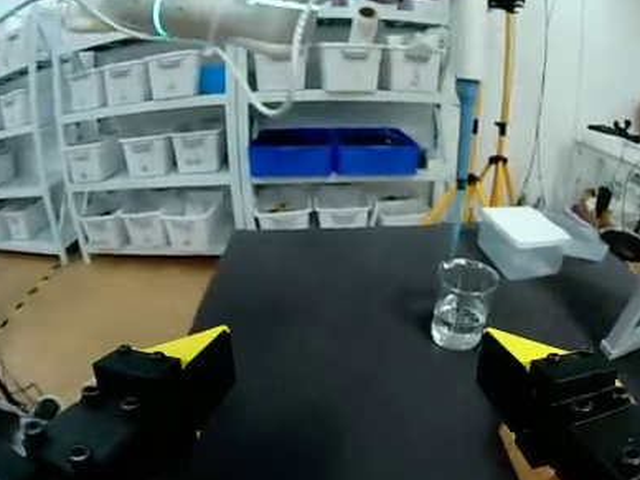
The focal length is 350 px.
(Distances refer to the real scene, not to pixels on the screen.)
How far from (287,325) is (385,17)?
156.2cm

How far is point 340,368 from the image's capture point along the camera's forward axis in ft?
1.10

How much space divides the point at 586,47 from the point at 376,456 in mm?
3020

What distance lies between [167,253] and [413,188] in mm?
1601

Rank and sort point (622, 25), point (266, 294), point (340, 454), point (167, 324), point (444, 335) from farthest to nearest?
point (622, 25) > point (167, 324) > point (266, 294) > point (444, 335) > point (340, 454)

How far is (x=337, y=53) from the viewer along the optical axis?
1.41m

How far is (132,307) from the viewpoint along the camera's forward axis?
161.3 cm

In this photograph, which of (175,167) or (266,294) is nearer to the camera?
(266,294)

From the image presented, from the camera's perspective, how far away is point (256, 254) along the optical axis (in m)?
0.56

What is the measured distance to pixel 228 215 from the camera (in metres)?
2.10

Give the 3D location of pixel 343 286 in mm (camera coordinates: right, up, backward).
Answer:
(32, -63, -469)

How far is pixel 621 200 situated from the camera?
2035 millimetres

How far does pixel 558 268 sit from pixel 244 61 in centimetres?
157.2

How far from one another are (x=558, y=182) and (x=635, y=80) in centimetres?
132.3

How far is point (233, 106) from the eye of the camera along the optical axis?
5.223 ft

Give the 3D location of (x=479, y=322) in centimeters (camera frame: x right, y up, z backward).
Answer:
(16.0, -8.7, -32.4)

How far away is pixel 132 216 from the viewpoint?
71.14 inches

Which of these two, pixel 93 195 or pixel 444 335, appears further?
pixel 93 195

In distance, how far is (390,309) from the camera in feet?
1.37

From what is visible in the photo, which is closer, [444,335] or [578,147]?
[444,335]

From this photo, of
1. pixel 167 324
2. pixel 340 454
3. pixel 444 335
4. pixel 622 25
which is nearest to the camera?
pixel 340 454

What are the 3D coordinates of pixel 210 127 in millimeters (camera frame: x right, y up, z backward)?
(-722, 706, -2091)

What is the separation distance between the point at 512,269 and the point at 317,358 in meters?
0.30
